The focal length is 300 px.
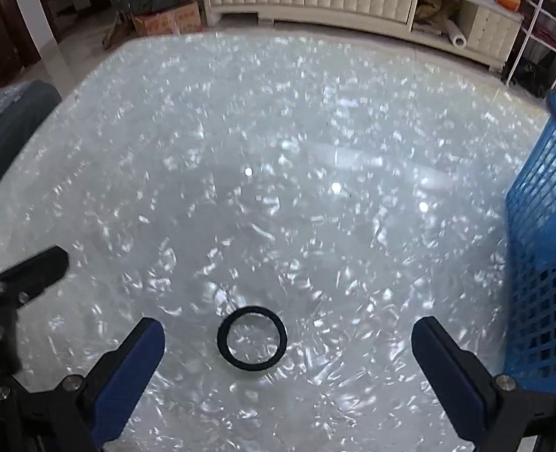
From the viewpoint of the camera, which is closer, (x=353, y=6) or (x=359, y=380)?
(x=359, y=380)

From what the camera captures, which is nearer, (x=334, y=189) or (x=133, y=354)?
(x=133, y=354)

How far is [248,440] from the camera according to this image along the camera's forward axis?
0.499 ft

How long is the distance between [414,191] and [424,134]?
0.282 ft

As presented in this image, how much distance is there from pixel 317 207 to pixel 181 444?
207 millimetres

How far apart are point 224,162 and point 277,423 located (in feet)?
0.72

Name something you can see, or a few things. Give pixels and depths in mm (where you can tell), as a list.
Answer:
- counter (287, 137): 282 mm
- black elastic ring (252, 338)

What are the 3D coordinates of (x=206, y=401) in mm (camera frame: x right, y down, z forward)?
(-48, 115, 167)

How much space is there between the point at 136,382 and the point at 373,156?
0.26 metres

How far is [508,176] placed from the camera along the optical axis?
0.826 ft

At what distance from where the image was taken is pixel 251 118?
11.79 inches

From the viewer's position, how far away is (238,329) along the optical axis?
0.625 feet

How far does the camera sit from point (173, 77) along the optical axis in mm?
360

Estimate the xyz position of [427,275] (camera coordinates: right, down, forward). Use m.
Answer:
(0.114, 0.037, 0.204)

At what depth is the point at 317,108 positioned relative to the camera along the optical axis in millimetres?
304

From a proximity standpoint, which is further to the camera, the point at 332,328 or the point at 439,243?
the point at 439,243

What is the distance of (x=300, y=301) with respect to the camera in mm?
200

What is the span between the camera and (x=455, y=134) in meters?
0.28
